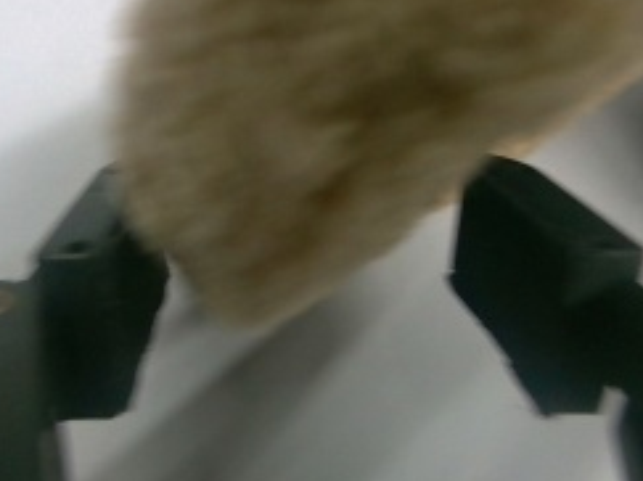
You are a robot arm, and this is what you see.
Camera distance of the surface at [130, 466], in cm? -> 10.6
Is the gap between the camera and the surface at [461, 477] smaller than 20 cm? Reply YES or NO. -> YES
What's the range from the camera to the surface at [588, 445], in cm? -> 13.2
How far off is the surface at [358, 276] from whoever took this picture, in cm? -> 13.0
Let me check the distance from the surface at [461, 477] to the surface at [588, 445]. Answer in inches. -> 1.2
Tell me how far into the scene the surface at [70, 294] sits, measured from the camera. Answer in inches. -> 3.0
